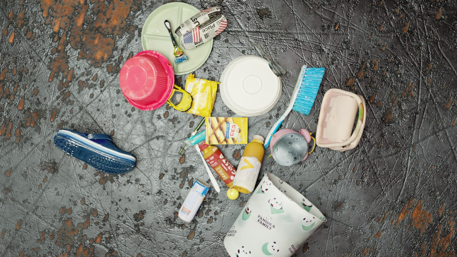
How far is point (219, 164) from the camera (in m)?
1.038
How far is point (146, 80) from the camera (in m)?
0.978
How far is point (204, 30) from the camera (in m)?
0.987
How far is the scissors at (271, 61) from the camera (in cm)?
104.0
